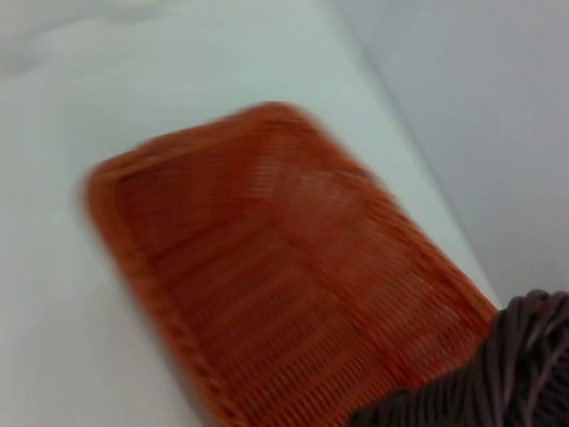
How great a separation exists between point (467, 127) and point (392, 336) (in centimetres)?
24.8

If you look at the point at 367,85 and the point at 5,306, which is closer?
the point at 5,306

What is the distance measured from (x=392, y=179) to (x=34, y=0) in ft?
1.16

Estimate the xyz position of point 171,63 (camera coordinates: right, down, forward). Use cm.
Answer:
(-9.9, -13.2, 57.7)

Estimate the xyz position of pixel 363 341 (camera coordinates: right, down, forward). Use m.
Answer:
(0.059, 0.097, 0.496)

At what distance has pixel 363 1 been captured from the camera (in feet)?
2.32

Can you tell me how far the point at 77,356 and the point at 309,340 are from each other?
16.4 centimetres

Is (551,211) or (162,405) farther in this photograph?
(551,211)

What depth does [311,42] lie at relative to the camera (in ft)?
2.18

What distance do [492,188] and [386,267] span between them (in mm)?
188

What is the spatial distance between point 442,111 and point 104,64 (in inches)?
12.85

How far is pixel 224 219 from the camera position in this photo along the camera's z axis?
501 millimetres

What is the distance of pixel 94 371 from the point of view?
403mm

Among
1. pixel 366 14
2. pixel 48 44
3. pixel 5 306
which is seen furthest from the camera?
pixel 366 14

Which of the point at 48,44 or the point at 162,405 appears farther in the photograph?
the point at 48,44

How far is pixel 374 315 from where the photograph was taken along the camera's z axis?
1.627 ft

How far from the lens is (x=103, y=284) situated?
0.44 meters

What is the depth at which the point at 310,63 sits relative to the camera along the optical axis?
648mm

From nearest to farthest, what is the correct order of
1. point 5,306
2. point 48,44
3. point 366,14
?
point 5,306
point 48,44
point 366,14

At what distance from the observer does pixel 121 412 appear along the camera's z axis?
1.298ft

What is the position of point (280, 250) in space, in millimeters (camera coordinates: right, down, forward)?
(-3, 29, 508)

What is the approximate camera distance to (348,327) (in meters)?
0.50

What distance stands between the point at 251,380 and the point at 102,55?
0.983 feet
